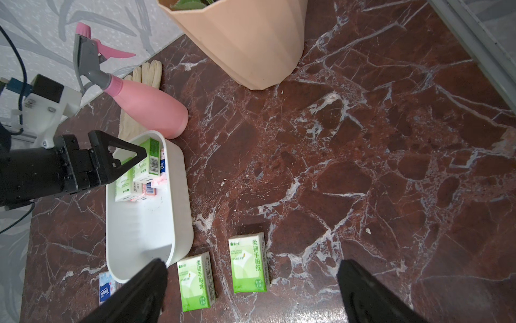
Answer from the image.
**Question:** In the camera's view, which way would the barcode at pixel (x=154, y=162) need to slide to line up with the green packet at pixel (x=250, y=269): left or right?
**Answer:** Right.

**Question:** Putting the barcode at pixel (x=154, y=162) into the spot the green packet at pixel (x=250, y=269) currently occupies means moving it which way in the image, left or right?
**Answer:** Right.

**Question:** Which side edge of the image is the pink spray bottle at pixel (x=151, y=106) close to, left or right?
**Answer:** Left.

